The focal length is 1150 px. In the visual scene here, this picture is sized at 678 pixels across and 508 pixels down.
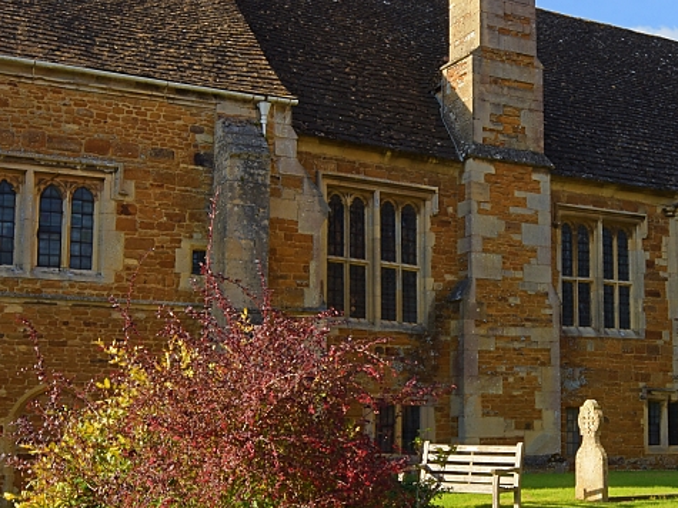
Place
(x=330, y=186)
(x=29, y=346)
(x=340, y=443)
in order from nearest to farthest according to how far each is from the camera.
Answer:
(x=340, y=443) < (x=29, y=346) < (x=330, y=186)

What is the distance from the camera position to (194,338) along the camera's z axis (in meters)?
18.4

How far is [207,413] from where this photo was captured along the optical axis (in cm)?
845

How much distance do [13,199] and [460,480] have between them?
8245mm

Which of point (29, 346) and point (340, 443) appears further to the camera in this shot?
point (29, 346)

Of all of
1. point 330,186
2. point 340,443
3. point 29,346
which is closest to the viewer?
point 340,443

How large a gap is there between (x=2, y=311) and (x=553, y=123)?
12.3 metres

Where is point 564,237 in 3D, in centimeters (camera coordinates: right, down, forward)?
(476, -35, 2406)

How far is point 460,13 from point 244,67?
5.56m

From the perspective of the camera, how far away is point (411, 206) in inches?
879

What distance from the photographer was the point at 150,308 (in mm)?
18874

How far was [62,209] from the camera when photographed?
1880 centimetres

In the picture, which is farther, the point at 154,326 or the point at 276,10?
the point at 276,10

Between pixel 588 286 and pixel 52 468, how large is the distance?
53.2ft

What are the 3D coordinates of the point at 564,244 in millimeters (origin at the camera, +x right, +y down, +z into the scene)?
(4765, -203, 24053)

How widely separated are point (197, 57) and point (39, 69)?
2.70 metres

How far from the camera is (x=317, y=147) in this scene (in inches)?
830

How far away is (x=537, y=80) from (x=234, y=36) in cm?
628

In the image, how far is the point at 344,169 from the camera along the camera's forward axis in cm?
2141

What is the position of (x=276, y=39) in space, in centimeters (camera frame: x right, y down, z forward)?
(-118, -414, 2271)

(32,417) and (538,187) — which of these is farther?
(538,187)

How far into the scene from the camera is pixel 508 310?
22.1 meters

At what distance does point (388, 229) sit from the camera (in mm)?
22097
